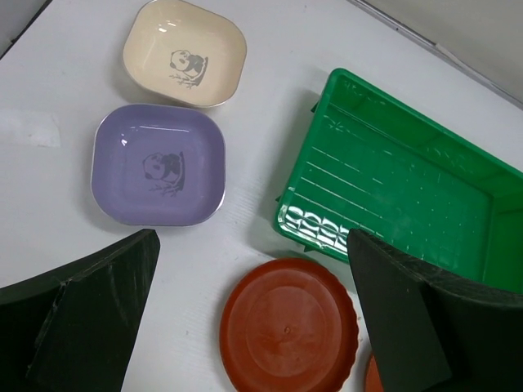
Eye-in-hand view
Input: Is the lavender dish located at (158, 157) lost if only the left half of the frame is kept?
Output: No.
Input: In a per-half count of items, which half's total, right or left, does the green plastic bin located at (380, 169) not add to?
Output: Left.
